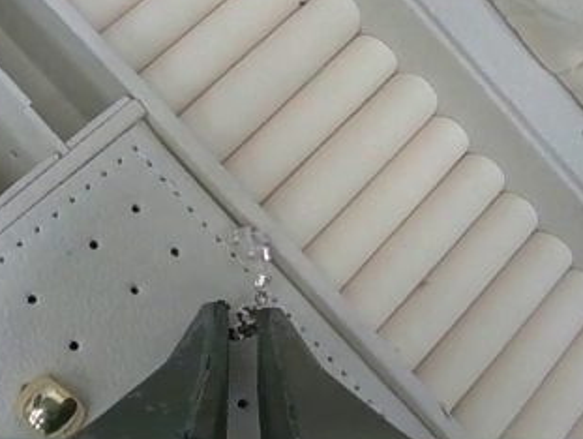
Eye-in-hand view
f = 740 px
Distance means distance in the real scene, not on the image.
Distance (the spot at (45, 30), the spot at (297, 57)): 0.060 m.
distance camera to the spot at (452, 274): 0.184 m.
the spot at (568, 342) depth (from camera): 0.191 m.
